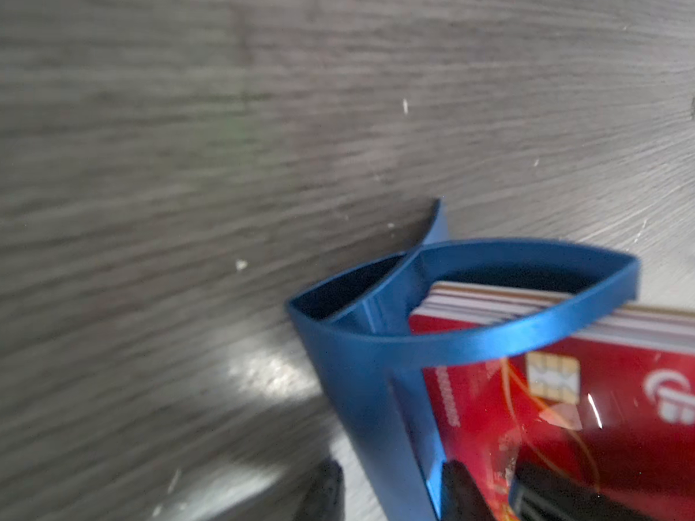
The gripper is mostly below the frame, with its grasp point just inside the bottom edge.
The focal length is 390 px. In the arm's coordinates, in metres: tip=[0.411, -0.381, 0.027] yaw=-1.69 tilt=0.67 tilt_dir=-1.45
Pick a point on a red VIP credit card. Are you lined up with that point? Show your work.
Red VIP credit card: at (626, 406)
Going straight down, the gripper lands at: (378, 492)
Error right in the image ≈ 0.022 m
Error up in the image ≈ 0.036 m
Image right, in the arm's axes = (cos(yaw), sin(yaw)) = (cos(-1.69), sin(-1.69)) = (-0.119, -0.993)
Image up, in the arm's axes = (-sin(yaw), cos(yaw)) = (0.993, -0.119)
Move = error right × image right + error up × image up = 0.022 × (-0.119, -0.993) + 0.036 × (0.993, -0.119) = (0.033, -0.026) m
Target = tip + move = (0.411, -0.381) + (0.033, -0.026) = (0.444, -0.407) m
Distance to move = √(0.033² + (-0.026)²) = 0.042 m
Lined up (within 0.02 m)? 0.042 ≥ 0.02, so no
